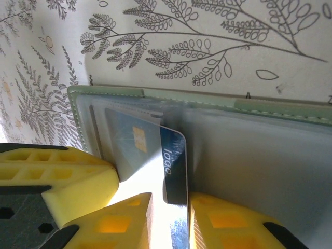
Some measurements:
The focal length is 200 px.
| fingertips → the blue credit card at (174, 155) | 2.5 centimeters |
